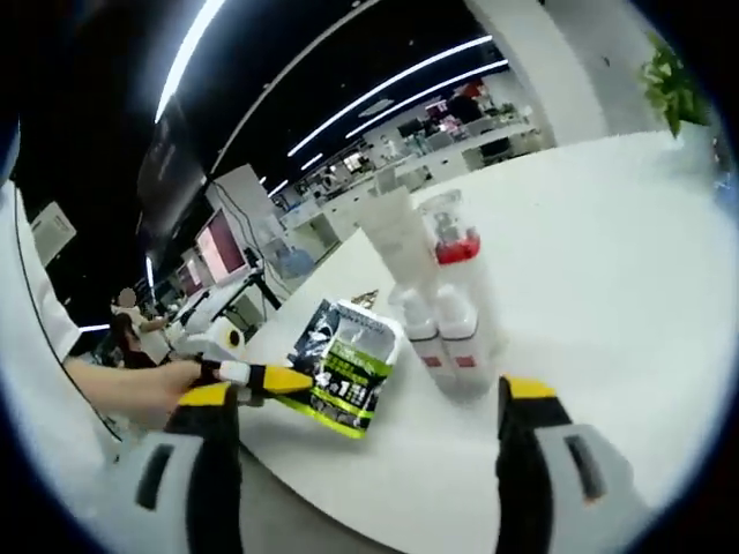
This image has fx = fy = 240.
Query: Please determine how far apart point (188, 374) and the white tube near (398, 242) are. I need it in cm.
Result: 27.5 cm
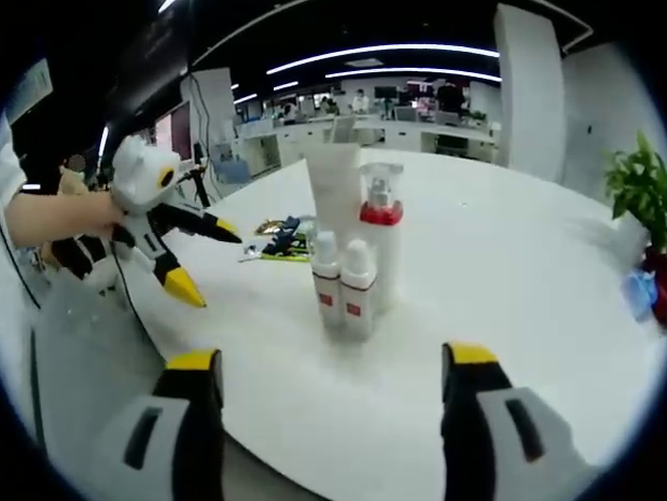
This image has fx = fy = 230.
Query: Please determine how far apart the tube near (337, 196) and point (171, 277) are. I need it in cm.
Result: 18.5 cm
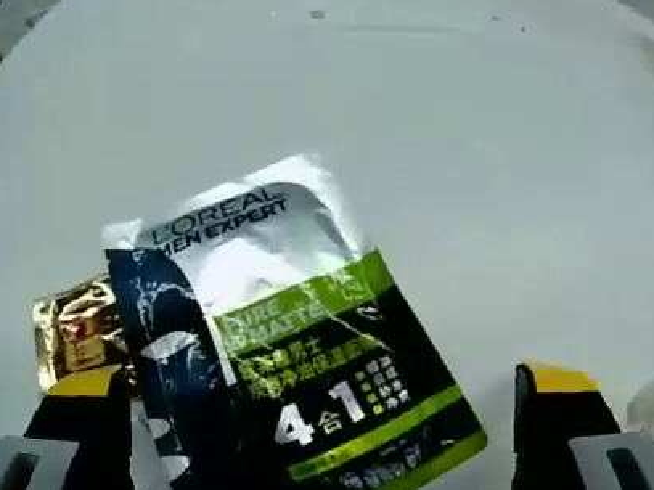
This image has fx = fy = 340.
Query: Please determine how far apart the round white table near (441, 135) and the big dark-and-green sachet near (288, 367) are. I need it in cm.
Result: 15.0 cm
